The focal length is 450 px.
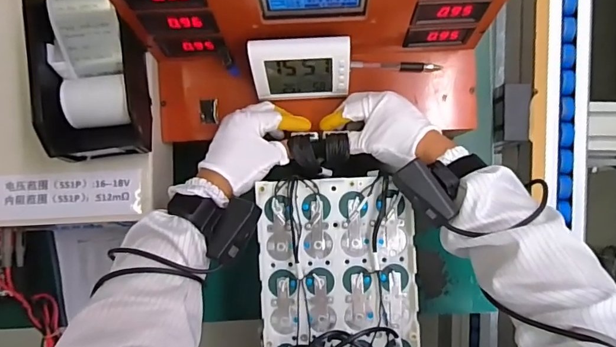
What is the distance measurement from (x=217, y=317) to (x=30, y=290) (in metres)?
0.27

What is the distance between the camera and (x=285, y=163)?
528 millimetres

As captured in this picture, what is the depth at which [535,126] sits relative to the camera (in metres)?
0.62

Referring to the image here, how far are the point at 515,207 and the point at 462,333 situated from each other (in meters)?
0.65

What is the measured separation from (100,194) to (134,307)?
0.20 meters

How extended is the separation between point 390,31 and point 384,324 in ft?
1.13

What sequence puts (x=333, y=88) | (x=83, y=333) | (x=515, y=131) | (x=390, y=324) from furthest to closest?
(x=515, y=131)
(x=333, y=88)
(x=390, y=324)
(x=83, y=333)

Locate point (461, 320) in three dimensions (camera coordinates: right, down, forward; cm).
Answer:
(33.9, 32.4, 96.2)

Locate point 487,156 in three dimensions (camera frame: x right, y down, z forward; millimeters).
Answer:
(268, -23, 662)

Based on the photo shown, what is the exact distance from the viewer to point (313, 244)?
0.51 meters

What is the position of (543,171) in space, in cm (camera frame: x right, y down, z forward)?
(33.2, -0.2, 62.4)

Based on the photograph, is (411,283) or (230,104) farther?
(230,104)

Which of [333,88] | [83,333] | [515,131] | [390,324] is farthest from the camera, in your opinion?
[515,131]

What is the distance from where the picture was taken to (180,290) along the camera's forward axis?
0.42m

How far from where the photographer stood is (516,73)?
2.214 ft

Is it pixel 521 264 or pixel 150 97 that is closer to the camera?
pixel 521 264

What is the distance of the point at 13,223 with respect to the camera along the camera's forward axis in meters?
0.55

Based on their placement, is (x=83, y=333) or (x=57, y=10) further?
(x=57, y=10)

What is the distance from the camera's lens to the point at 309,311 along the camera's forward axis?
503mm

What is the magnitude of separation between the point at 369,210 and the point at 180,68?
0.31 metres

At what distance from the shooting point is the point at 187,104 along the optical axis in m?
0.61

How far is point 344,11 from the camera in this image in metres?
0.50

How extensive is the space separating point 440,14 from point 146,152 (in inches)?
14.15
